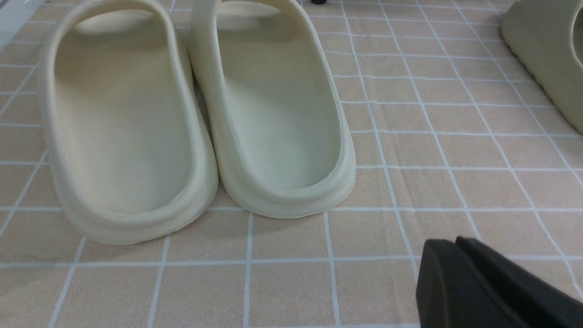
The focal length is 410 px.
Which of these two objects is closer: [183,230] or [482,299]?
[482,299]

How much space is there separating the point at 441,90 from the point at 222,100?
0.685 feet

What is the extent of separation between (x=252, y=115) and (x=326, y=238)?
0.368 ft

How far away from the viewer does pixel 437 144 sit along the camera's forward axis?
323 millimetres

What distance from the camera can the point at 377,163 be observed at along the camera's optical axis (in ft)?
1.00

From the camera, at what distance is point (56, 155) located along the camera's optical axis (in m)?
0.24

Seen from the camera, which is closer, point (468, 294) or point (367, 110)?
point (468, 294)

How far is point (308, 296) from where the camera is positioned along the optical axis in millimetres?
226

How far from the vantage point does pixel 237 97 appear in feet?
1.05

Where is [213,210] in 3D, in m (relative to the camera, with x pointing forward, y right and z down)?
(0.263, -0.051, 0.026)

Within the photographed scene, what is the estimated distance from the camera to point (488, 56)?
426 mm

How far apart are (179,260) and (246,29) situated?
236 mm

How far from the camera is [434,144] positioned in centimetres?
32.3

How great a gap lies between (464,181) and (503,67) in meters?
0.18

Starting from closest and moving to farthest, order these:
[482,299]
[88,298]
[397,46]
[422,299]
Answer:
[482,299]
[422,299]
[88,298]
[397,46]

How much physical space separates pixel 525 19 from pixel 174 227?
404mm

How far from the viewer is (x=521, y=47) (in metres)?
0.42

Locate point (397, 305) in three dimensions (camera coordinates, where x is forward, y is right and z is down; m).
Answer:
(0.226, 0.057, 0.075)

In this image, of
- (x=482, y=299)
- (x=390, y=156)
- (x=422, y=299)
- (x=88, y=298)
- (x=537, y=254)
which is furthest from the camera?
(x=390, y=156)

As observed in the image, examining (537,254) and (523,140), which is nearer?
(537,254)

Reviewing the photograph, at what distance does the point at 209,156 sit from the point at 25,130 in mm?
151

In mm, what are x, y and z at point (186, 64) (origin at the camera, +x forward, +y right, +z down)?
(316, -82, -80)

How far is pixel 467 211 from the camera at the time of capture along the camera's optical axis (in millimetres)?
277
